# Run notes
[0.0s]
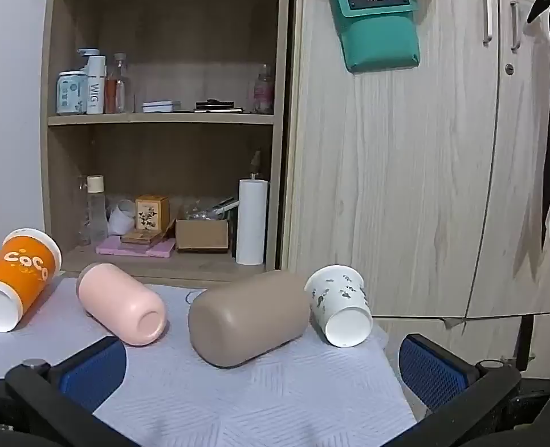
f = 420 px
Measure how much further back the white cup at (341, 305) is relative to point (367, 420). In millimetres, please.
107 mm
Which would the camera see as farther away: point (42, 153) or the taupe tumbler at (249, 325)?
Point (42, 153)
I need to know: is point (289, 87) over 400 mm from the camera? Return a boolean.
True
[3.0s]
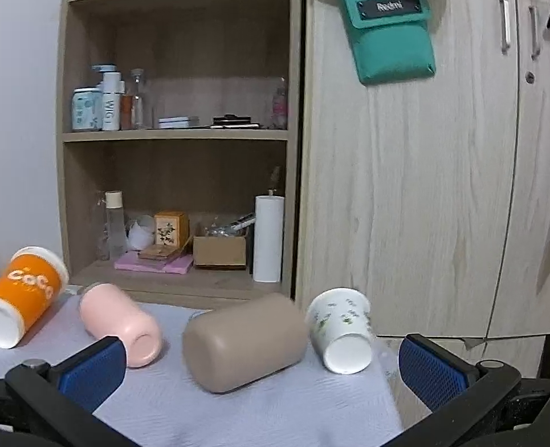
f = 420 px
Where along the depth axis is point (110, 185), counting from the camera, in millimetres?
991 mm
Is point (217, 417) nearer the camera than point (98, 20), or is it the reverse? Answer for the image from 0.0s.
Point (217, 417)
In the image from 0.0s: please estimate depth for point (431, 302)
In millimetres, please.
771 mm
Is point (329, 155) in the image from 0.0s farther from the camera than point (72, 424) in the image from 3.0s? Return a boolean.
True
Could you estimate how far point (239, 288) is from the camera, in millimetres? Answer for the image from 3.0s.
823 mm
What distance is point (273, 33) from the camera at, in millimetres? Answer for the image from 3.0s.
945 mm
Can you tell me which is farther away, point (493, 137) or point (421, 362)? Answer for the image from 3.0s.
Point (493, 137)
